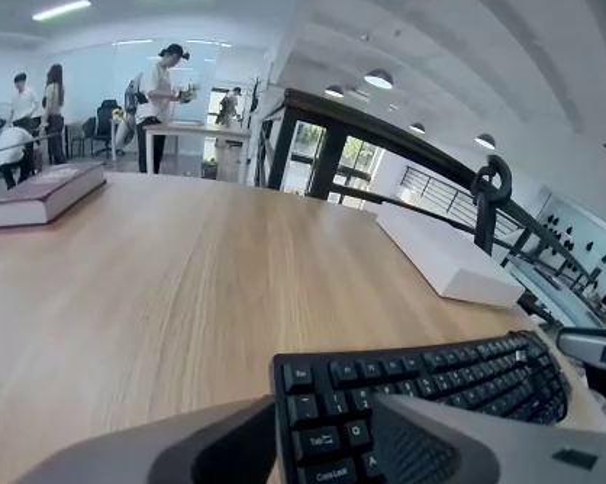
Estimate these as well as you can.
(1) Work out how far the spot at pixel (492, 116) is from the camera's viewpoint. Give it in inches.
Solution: 174.4
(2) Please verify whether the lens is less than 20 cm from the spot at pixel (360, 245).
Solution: No
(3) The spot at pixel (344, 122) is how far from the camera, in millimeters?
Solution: 603
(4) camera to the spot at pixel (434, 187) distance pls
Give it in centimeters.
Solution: 678.9
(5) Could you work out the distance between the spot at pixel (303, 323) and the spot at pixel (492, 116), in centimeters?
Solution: 744.9
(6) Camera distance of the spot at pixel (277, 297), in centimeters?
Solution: 22.4
